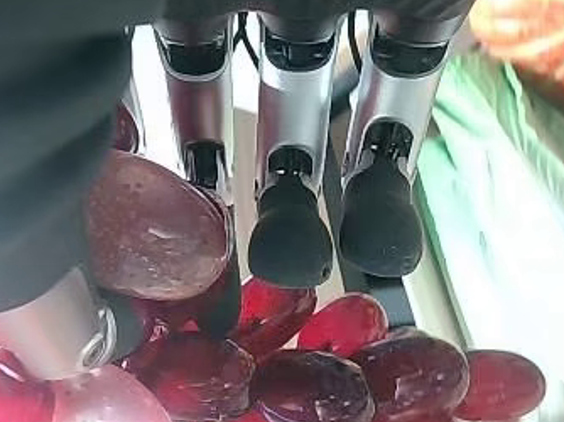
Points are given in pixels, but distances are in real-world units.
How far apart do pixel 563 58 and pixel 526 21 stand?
1.59 inches

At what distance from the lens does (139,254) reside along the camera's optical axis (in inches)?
3.84

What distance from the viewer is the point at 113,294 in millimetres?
97

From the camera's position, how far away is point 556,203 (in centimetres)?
39.9

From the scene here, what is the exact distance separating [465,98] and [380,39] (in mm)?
377

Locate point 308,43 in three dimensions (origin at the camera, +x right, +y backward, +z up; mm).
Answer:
(6, -128, 36)

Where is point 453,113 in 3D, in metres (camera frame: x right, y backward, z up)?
(0.142, -0.476, 0.077)

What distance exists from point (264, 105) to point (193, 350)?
0.07m

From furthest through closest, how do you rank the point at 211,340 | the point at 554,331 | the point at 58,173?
the point at 554,331
the point at 211,340
the point at 58,173

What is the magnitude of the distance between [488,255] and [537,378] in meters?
0.32

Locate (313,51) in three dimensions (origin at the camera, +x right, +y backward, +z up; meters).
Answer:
(0.007, -0.131, 0.035)

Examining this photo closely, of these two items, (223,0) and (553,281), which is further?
(553,281)

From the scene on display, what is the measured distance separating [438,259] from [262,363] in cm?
40.8

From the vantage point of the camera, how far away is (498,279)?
0.43m

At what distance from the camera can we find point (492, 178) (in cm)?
43.3

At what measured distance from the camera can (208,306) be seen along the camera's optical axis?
0.379 feet

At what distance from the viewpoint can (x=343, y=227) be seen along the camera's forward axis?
0.421 ft

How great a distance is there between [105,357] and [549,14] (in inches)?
17.64

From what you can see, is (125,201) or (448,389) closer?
(125,201)

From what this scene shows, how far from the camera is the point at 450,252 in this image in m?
0.49

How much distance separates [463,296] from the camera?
1.506ft

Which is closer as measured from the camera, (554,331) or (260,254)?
(260,254)

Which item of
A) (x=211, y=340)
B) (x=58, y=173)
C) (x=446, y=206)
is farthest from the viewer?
(x=446, y=206)
